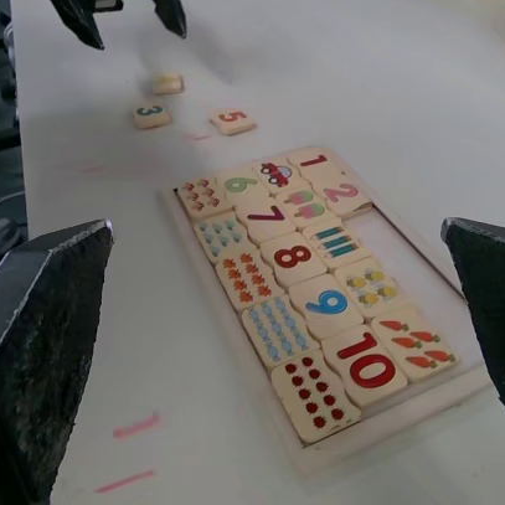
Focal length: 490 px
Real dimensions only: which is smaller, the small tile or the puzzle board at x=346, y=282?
The small tile

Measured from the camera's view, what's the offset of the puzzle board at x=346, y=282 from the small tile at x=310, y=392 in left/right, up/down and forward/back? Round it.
Right: 3 centimeters; up: 4 centimeters; forward: 5 centimeters

